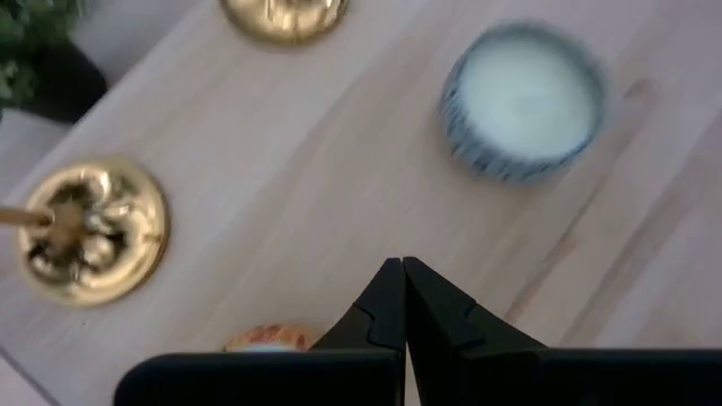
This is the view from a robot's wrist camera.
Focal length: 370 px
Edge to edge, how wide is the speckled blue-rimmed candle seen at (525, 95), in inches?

Roughly 2.6 inches

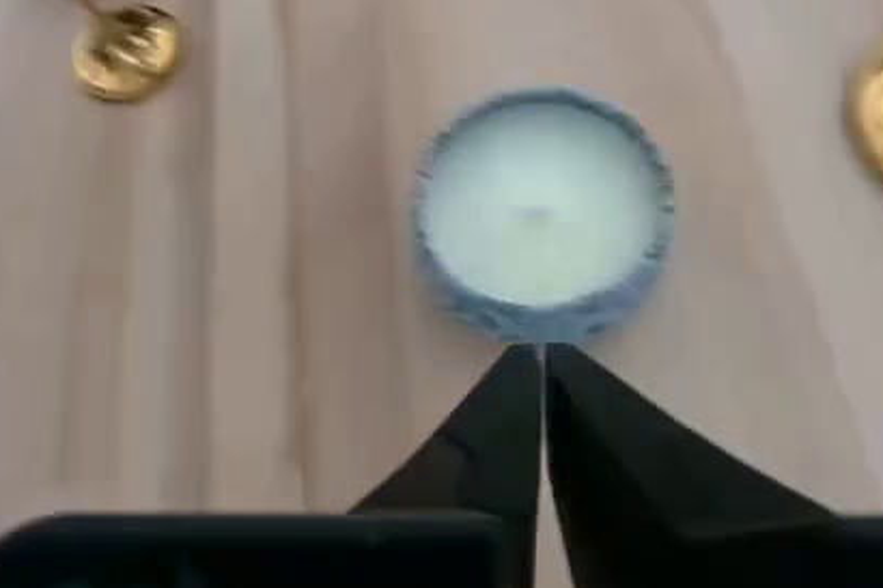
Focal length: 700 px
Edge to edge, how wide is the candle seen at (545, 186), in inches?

Roughly 2.3 inches

